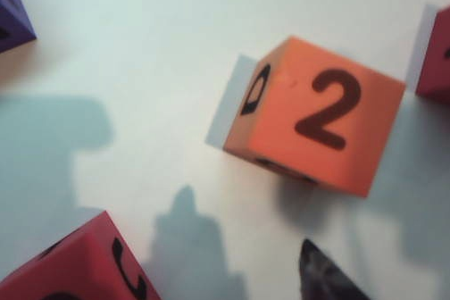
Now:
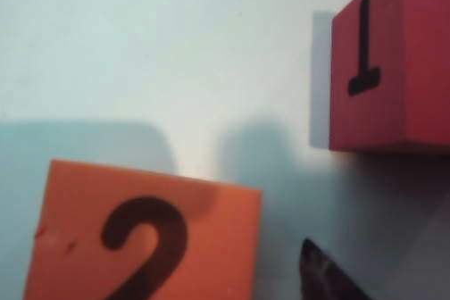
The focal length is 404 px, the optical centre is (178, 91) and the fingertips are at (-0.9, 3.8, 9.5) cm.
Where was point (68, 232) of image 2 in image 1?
[294, 76]
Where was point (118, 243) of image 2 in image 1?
[321, 90]
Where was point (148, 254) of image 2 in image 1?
[335, 101]
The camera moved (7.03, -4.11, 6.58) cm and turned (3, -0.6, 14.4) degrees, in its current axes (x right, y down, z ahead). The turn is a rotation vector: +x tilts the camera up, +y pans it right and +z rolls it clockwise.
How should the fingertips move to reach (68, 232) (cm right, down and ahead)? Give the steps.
Match in image 1: (294, 76)
Lens distortion: small
Corrected for the turn = (294, 76) rotated by (-3, 0.6, -14.4) degrees = (294, 68)
Parallax in x = 294 - 68 = 226 px
Pixels from centre = 294 - 178 = 116 px
Depth = (focal length * move right - pixels from centre * move ahead) / parallax = (404 * 7.03 - 116 * 6.58) / 226 = (2840.12 - 763.28) / 226 = 2076.84 / 226 = 9.2 cm
Right of the camera = (x - centre x) * depth / focal length = (68 - 178) * 9.2 / 404 = -2.5 cm
Down from the camera = (y - centre y) * depth / focal length = (232 - 91) * 9.2 / 404 = 3.2 cm
From the fingertips = (right, down, depth) - fingertips = (-2.5, 3.2, 9.2) - (-0.9, 3.8, 9.5) = (-1.6, -0.6, -0.3) cm
Would the fingertips close on that exact spot? yes
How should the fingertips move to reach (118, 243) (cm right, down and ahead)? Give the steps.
Match in image 1: (321, 90)
Lens distortion: small
Corrected for the turn = (321, 90) rotated by (-3, 0.6, -14.4) degrees = (323, 75)
Parallax in x = 323 - 118 = 205 px
Pixels from centre = 323 - 178 = 145 px
Depth = (focal length * move right - pixels from centre * move ahead) / parallax = (404 * 7.03 - 145 * 6.58) / 205 = (2840.12 - 954.1) / 205 = 1886.02 / 205 = 9.2 cm
Right of the camera = (x - centre x) * depth / focal length = (118 - 178) * 9.2 / 404 = -1.4 cm
Down from the camera = (y - centre y) * depth / focal length = (243 - 91) * 9.2 / 404 = 3.5 cm
From the fingertips = (right, down, depth) - fingertips = (-1.4, 3.5, 9.2) - (-0.9, 3.8, 9.5) = (-0.5, -0.3, -0.3) cm
Would the fingertips close on that exact spot? yes
